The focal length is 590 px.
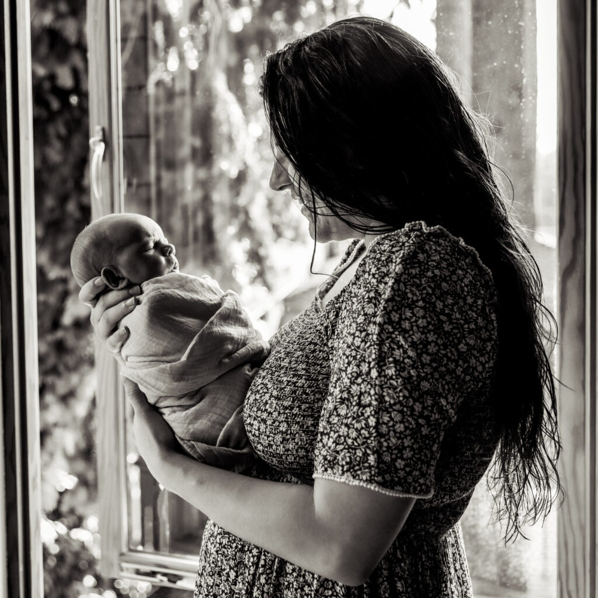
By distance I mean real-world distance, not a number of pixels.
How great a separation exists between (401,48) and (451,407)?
0.48 m

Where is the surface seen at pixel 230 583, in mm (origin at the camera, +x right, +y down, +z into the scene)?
(-101, 423, 882)

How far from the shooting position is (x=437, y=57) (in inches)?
33.2

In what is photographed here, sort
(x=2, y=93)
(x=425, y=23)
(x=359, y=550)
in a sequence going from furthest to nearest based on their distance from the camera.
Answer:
1. (x=2, y=93)
2. (x=425, y=23)
3. (x=359, y=550)

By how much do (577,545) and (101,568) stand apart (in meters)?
1.26

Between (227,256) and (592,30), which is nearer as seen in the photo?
(592,30)

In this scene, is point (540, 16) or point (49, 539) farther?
point (49, 539)

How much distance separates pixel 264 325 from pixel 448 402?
3.62 feet

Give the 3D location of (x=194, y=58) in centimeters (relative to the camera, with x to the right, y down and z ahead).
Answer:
(-29, -68, 166)

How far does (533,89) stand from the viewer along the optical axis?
1.27 meters

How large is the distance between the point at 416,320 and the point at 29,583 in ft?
5.20

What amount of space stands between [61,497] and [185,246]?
994 mm

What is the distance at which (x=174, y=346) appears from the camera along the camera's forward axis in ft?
3.32

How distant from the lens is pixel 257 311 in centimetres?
173

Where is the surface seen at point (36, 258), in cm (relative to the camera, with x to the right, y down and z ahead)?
(-84, -13, 191)

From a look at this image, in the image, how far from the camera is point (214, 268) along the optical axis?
1730mm

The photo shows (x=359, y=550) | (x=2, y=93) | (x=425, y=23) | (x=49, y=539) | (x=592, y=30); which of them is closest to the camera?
(x=359, y=550)

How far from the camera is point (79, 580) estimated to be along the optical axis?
2039 millimetres

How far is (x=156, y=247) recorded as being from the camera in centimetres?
114

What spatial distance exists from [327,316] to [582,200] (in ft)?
2.26

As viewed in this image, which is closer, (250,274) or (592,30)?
(592,30)

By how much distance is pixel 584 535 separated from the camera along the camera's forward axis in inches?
47.7

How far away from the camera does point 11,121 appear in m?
1.63
